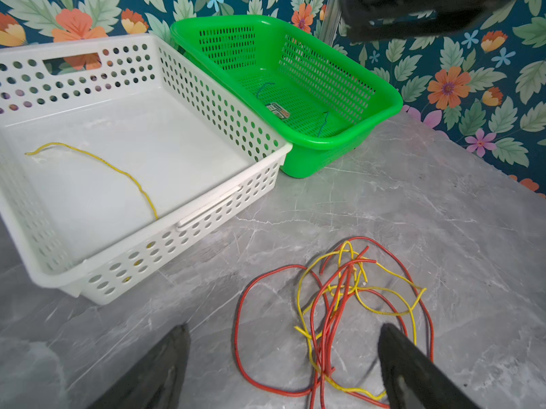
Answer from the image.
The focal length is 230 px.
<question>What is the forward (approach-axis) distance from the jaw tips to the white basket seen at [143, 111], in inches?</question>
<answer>approx. 14.2 inches</answer>
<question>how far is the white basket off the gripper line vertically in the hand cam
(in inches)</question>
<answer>up: 1.8 inches</answer>
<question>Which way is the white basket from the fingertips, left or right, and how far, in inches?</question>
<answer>left: 9.8 inches</answer>
